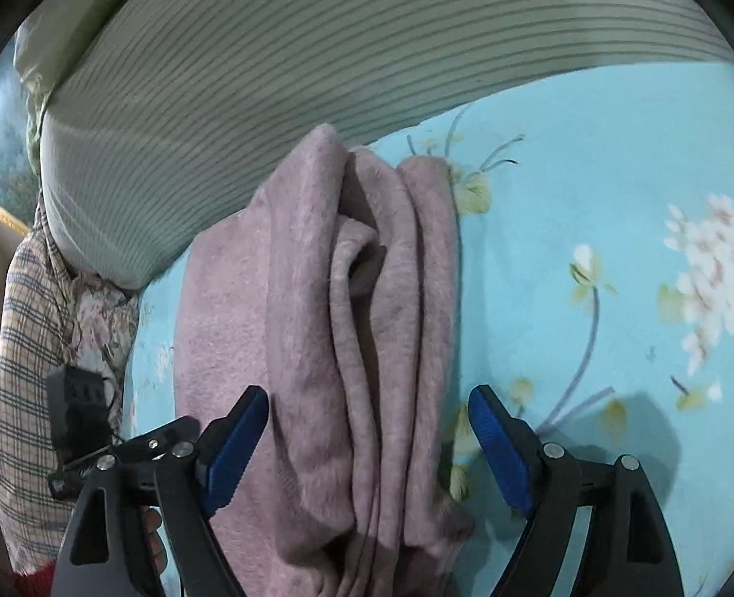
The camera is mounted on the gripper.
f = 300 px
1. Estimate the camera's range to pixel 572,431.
Looks like 10.4 centimetres.
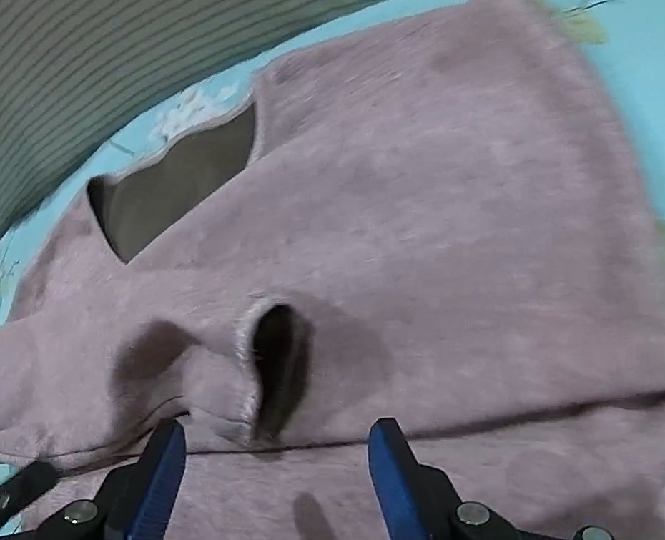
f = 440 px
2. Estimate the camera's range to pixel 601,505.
Looks like 10.4 centimetres.
